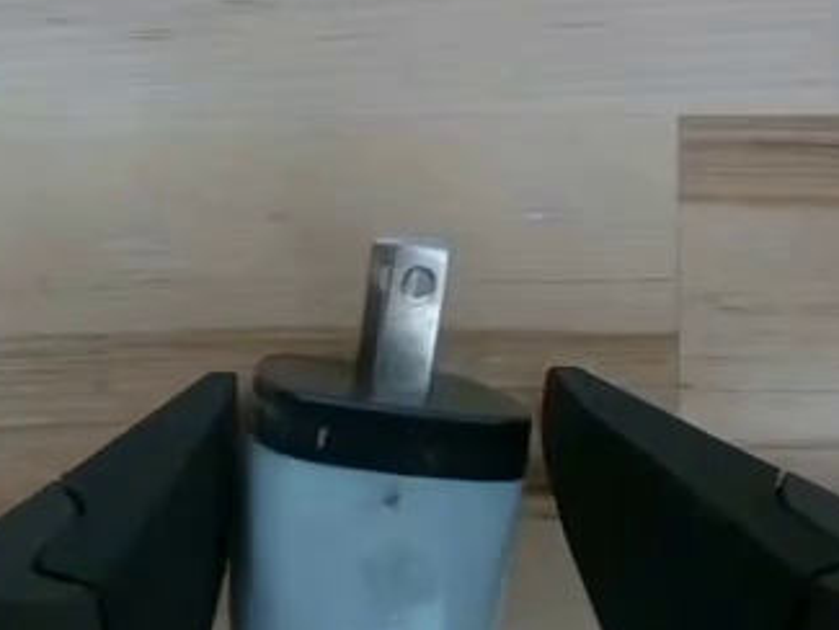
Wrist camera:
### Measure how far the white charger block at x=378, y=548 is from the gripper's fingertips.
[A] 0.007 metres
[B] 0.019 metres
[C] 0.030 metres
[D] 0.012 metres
C

